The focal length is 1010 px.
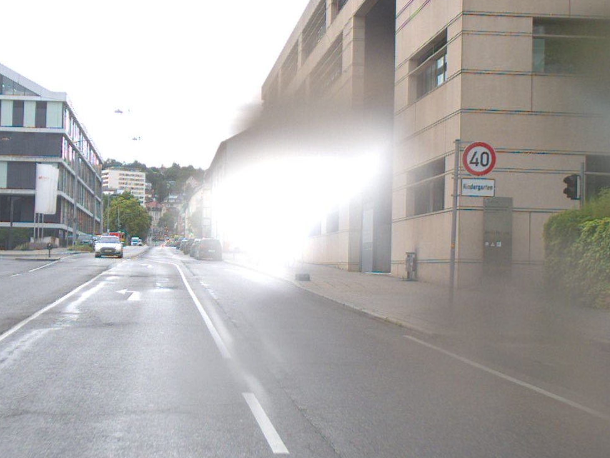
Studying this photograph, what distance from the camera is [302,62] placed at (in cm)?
7200

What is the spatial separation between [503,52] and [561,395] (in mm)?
23783

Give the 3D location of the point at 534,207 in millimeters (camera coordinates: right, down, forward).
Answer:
(7337, -659, 33382)

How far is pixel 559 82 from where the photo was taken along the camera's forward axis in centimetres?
3358

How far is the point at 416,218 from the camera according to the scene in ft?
127

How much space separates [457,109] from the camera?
110 ft

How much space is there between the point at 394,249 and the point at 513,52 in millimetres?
11011

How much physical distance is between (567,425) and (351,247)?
4293 centimetres

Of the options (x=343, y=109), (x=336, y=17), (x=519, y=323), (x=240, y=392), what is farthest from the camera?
(x=336, y=17)

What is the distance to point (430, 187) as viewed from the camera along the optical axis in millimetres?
39005

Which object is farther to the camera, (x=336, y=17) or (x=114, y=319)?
(x=336, y=17)

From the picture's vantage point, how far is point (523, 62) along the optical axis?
110 ft

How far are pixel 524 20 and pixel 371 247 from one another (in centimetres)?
1705

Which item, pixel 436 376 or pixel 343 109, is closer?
pixel 436 376

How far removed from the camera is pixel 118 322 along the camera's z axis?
17348mm

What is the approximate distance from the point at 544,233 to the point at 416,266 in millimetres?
11688

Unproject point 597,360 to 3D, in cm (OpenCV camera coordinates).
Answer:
(406, 176, 1458)

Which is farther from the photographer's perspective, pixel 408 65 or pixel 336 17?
pixel 336 17

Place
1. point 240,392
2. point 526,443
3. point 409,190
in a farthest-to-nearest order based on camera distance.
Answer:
point 409,190 > point 240,392 > point 526,443

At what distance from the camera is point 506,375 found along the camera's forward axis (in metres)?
12.4

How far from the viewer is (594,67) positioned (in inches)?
1363

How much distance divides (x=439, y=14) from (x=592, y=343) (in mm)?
21025

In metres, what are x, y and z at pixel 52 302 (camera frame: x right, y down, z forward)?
(-5.57, 1.56, 21.82)
